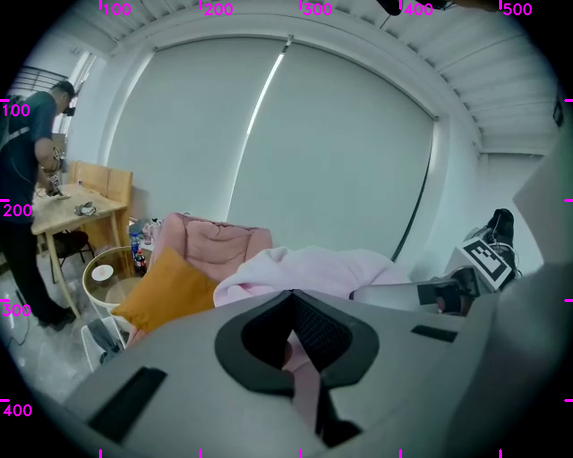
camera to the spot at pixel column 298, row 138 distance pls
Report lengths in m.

Approximately 0.891 m.

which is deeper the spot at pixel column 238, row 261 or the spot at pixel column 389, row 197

That's the spot at pixel column 389, row 197.

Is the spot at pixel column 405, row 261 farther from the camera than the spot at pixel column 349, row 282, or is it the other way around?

The spot at pixel column 405, row 261 is the more distant one.

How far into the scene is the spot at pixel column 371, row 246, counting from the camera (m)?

It's 1.177 m away.

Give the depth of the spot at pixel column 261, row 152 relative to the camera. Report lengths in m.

That's 0.906 m.

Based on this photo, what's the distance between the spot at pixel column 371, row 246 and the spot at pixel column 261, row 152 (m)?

roughly 1.267 m

